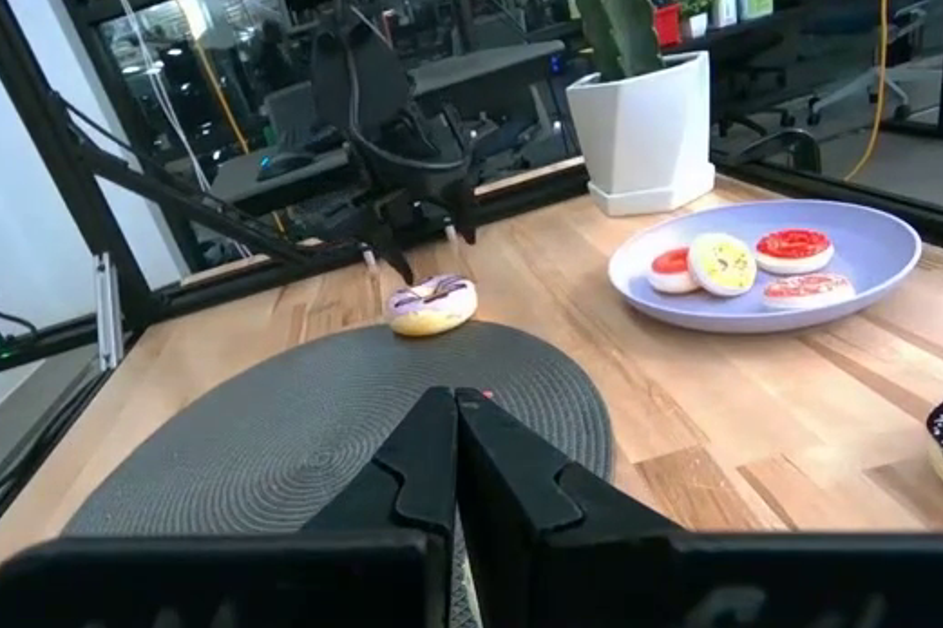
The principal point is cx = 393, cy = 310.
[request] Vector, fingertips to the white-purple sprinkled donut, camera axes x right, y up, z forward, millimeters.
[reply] (13, 21, 382)
